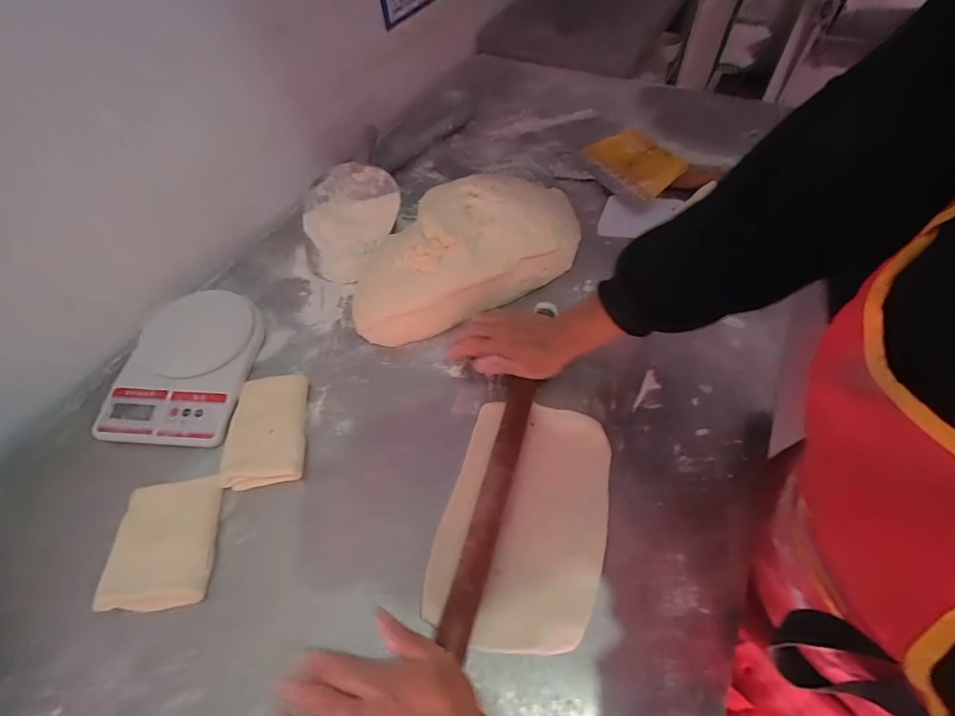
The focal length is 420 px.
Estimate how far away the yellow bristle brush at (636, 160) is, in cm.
74.4
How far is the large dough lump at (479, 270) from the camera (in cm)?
60.9
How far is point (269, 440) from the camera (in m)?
0.479
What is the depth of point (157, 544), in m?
0.398
